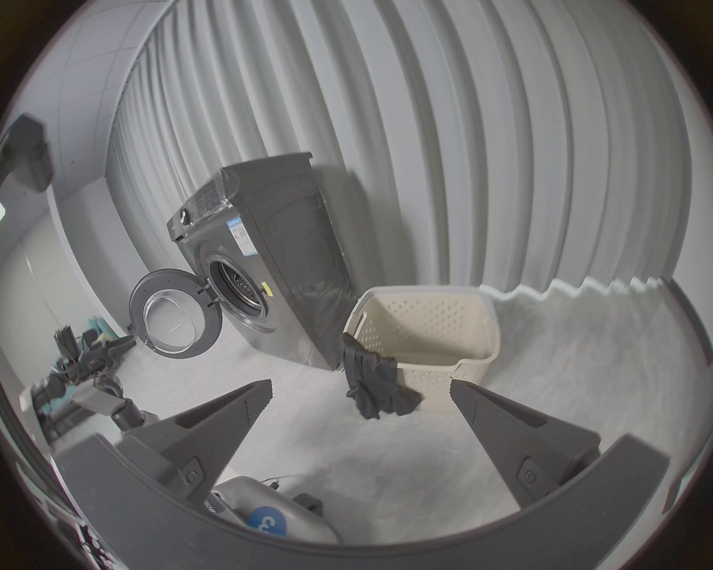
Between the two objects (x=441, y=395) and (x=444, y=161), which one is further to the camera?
(x=444, y=161)

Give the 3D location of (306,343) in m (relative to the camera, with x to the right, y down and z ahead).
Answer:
(-0.189, 0.222, 0.697)

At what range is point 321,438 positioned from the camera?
22.87 inches

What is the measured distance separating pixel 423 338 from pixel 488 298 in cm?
30.7

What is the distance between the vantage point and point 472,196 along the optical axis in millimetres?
658

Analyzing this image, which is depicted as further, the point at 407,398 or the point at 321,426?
the point at 321,426

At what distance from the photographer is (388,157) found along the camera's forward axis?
73.6 cm

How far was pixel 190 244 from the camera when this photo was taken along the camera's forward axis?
1.977 feet

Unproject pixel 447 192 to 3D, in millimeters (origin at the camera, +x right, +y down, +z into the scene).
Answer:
(383, -390, 721)

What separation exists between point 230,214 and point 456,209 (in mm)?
825

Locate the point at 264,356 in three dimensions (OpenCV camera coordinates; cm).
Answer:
(-53.4, 41.5, 100.8)

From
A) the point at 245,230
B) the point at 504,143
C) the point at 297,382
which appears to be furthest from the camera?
the point at 297,382

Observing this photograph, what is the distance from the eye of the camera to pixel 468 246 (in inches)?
31.08

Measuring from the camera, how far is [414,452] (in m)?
0.469

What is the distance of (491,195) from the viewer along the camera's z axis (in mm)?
652

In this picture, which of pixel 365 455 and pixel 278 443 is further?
pixel 278 443

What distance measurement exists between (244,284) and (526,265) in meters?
1.374

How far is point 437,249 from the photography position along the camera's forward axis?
0.855m

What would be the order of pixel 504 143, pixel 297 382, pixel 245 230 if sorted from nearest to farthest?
pixel 245 230, pixel 504 143, pixel 297 382

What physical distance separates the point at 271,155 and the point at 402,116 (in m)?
0.662

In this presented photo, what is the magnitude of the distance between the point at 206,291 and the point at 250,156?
2.431 ft

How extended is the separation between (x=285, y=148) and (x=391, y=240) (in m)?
0.700

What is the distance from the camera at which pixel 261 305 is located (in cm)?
66.0
